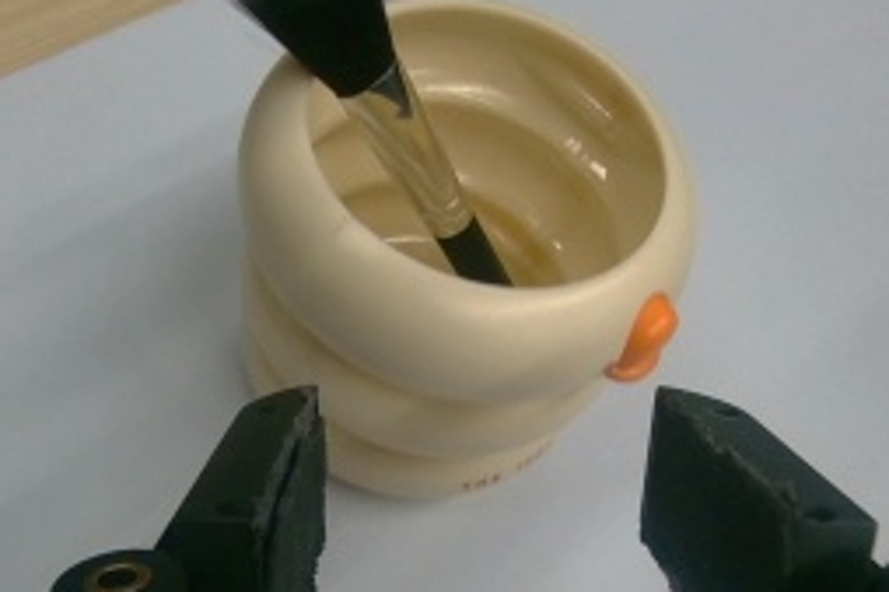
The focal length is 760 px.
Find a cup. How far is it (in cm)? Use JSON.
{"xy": [460, 366], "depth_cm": 14.7}
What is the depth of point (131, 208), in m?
0.25
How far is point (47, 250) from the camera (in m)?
0.24
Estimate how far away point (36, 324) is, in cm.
22.6
